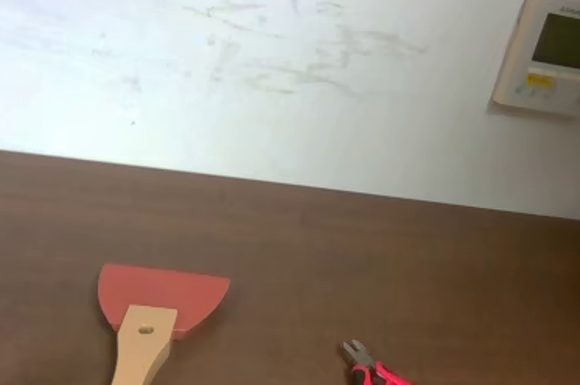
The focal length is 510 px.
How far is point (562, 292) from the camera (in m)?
0.53
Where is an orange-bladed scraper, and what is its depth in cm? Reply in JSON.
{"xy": [154, 300], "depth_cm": 37.3}
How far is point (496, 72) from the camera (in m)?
0.60
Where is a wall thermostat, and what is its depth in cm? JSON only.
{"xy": [566, 44], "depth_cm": 58.9}
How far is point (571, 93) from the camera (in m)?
0.62
